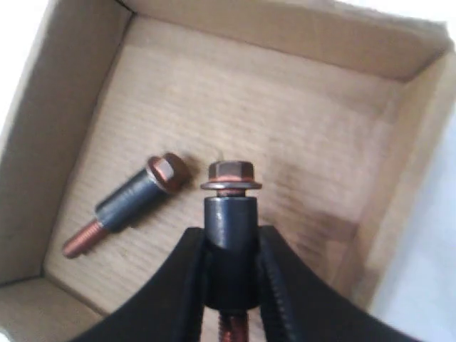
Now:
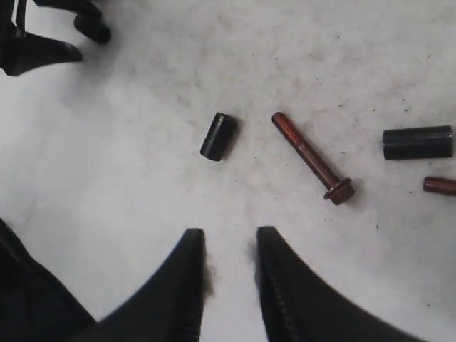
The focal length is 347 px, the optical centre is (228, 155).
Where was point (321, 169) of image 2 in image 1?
out of view
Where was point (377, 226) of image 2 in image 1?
out of view
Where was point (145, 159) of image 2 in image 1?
out of view
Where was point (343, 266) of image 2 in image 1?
out of view
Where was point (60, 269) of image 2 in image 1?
out of view
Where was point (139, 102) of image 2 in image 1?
out of view
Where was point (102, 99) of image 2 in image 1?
out of view
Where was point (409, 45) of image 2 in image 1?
out of view
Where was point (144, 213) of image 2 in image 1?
out of view
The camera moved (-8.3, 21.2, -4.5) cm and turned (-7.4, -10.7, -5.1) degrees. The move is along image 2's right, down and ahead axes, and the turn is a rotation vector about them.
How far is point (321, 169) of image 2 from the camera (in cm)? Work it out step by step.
Same point in image 1: out of view, so can't triangulate
Estimated depth: about 22.7 cm
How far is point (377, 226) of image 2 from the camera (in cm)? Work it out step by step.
Same point in image 1: out of view, so can't triangulate
Estimated depth: about 22.1 cm
